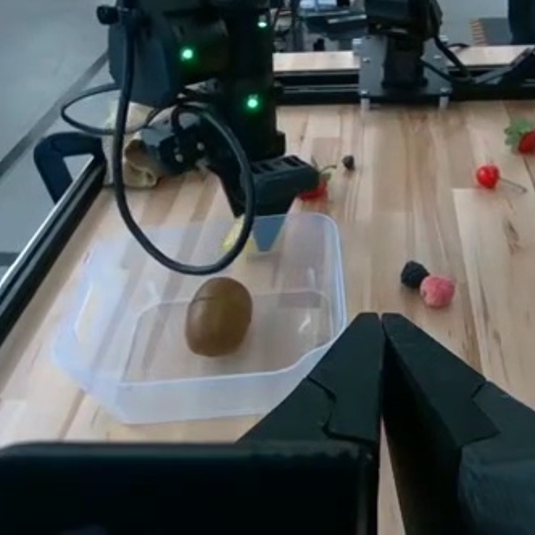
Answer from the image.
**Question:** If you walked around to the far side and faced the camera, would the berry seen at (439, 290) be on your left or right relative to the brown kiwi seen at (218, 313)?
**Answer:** left

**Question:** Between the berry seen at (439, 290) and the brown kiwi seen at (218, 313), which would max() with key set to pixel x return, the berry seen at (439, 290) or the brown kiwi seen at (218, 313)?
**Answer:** the berry

